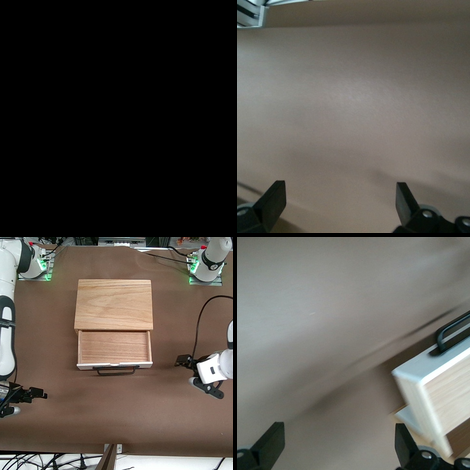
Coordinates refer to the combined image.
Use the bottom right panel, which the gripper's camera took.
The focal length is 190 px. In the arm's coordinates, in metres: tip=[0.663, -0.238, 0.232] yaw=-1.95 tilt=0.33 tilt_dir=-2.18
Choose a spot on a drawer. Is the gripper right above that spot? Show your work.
Drawer: pixel (467, 383)
Going straight down, the gripper lands at: (310, 368)
Error right in the image ~ 0.291 m
Error up in the image ~ -0.031 m
Image right, in the arm's axes = (cos(yaw), sin(yaw)) = (cos(-1.95), sin(-1.95)) = (-0.370, -0.929)
Image up, in the arm's axes = (-sin(yaw), cos(yaw)) = (0.929, -0.370)
Move = error right * image right + error up * image up = 0.291 * (-0.370, -0.929) + (-0.031) * (0.929, -0.370) = (-0.136, -0.259) m
New position = tip + move = (0.663, -0.238) + (-0.136, -0.259) = (0.527, -0.497) m
Distance to move = sqrt((-0.136)**2 + (-0.259)**2) = 0.293 m
Lined up (within 0.02 m)? 0.293 >= 0.02, so no
